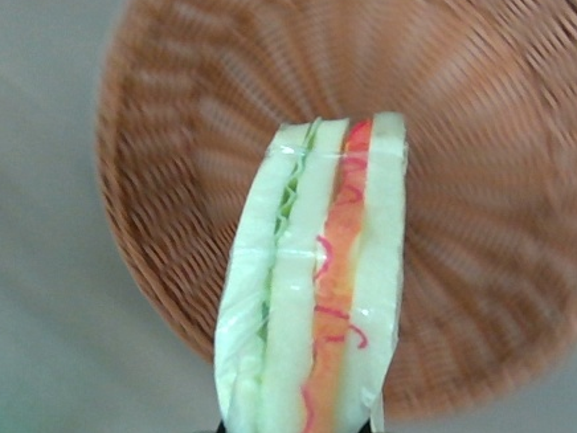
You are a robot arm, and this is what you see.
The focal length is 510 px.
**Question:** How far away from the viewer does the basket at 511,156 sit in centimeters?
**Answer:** 27.9 centimeters

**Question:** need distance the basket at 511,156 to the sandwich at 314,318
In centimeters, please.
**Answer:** 19.5 centimeters

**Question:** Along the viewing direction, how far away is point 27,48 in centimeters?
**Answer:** 36.5 centimeters

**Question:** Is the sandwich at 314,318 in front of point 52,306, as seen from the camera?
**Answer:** yes

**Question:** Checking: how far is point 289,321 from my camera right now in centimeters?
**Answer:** 13.6 centimeters

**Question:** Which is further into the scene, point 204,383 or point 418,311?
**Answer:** point 204,383

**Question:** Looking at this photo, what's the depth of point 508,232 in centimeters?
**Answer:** 29.0 centimeters

